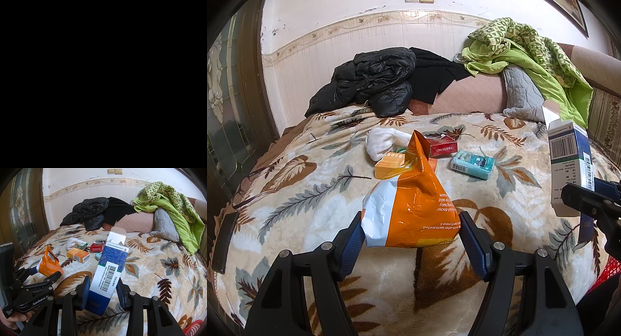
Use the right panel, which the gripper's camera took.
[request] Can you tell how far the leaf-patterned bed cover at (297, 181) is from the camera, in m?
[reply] Roughly 0.271 meters.
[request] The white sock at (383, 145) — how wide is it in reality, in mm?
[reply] Best guess: 48 millimeters.
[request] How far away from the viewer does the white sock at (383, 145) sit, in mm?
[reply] Looks like 273 millimeters.
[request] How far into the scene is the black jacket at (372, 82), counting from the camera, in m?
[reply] Looks like 0.531 meters.
